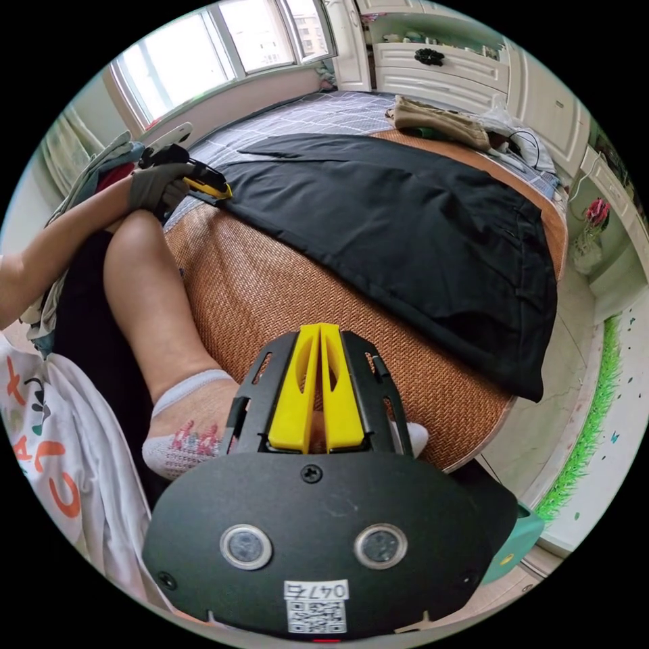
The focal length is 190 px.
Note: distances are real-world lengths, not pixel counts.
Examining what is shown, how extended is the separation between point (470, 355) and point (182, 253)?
45.1 cm

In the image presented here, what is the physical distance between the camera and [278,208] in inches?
10.68

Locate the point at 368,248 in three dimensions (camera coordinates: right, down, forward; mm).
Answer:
(51, -94, 208)

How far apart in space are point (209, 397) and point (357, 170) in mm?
400

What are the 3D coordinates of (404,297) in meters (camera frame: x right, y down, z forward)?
(0.081, -0.031, 0.180)

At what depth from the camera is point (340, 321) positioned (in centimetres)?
18.0

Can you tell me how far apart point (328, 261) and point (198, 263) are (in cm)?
20.9

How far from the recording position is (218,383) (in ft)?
0.468

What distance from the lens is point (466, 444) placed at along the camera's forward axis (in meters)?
0.120

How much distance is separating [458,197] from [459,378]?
31.0 cm

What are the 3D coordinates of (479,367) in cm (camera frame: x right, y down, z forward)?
(15.1, 3.8, 14.5)

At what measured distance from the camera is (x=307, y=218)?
9.73 inches

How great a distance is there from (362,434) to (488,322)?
0.180 meters

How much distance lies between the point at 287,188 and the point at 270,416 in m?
0.377

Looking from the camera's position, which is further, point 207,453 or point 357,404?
point 207,453

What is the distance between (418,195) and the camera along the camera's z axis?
21.4cm

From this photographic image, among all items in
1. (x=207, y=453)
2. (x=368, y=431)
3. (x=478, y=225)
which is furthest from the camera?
(x=478, y=225)

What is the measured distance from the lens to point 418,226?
20.6 cm

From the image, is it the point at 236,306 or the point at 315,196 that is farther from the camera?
the point at 315,196

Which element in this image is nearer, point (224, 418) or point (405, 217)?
point (224, 418)

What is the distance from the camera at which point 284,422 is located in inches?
2.48

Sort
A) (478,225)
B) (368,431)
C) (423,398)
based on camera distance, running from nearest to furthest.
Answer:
(368,431) < (423,398) < (478,225)

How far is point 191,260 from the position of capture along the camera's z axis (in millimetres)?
261
